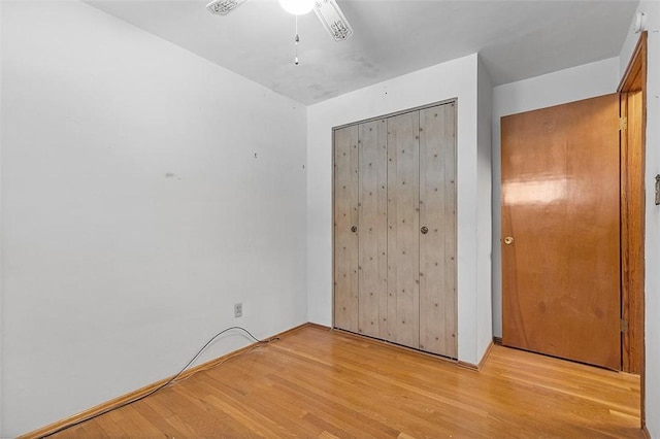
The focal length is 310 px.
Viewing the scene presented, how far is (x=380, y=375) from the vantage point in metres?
2.25

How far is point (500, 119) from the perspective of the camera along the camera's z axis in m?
2.82

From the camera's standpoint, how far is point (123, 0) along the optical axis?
5.84 feet

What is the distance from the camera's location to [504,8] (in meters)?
1.85

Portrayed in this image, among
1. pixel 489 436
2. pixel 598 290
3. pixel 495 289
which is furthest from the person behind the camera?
pixel 495 289

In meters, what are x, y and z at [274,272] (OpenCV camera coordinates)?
(-0.53, 0.51, 2.99)

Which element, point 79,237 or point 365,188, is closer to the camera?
point 79,237

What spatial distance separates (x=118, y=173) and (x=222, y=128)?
2.86 ft

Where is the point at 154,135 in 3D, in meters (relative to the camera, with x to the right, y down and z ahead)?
(-1.20, -0.58, 2.11)

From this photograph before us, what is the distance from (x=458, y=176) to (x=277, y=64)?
1709 millimetres

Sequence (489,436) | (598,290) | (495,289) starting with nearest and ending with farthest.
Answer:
1. (489,436)
2. (598,290)
3. (495,289)

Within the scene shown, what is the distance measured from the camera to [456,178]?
96.7 inches

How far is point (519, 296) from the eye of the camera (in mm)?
2699

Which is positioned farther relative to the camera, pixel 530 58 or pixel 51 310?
pixel 530 58

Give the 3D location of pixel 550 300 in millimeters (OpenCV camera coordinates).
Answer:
(1830, 673, 2562)

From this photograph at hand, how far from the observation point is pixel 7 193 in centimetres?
154

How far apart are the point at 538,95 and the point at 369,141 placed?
1510 millimetres

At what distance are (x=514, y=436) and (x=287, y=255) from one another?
2206 mm

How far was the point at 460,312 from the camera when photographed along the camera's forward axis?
2.44m

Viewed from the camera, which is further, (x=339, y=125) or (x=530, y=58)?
(x=339, y=125)

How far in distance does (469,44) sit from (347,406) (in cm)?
258

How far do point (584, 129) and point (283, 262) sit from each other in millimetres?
2803

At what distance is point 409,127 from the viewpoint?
2.70m
